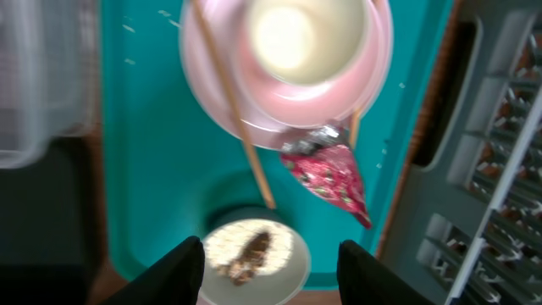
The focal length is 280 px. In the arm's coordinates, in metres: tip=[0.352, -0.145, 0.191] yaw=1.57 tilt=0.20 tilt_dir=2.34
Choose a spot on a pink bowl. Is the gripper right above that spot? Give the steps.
Pink bowl: pixel (300, 106)
Spot straight below the gripper: (244, 134)
Gap right in the picture ≈ 0.045 m
Gap up in the picture ≈ 0.028 m
Picture right, in the arm's axes = (cos(yaw), sin(yaw)) = (cos(1.57), sin(1.57)) = (0.001, 1.000)
Picture up, in the arm's axes = (-sin(yaw), cos(yaw)) = (-1.000, 0.001)
Move = gap right * picture right + gap up * picture up = 0.045 * (0.001, 1.000) + 0.028 * (-1.000, 0.001) = (-0.028, 0.045) m
Goal = tip + move = (0.352, -0.145) + (-0.028, 0.045) = (0.324, -0.100) m
Length of the move = sqrt((-0.028)^2 + 0.045^2) = 0.053 m
Lined up (within 0.02 m)? 0.053 >= 0.02, so no
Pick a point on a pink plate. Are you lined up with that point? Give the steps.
Pink plate: pixel (269, 131)
Spot straight below the gripper: (244, 134)
Gap right in the picture ≈ 0.026 m
Gap up in the picture ≈ -0.003 m
Picture right, in the arm's axes = (cos(yaw), sin(yaw)) = (cos(1.57), sin(1.57)) = (0.001, 1.000)
Picture up, in the arm's axes = (-sin(yaw), cos(yaw)) = (-1.000, 0.001)
Move = gap right * picture right + gap up * picture up = 0.026 * (0.001, 1.000) + (-0.003) * (-1.000, 0.001) = (0.003, 0.026) m
Goal = tip + move = (0.352, -0.145) + (0.003, 0.026) = (0.355, -0.119) m
Length of the move = sqrt(0.003^2 + 0.026^2) = 0.026 m
Lined up (within 0.02 m)? 0.026 >= 0.02, so no
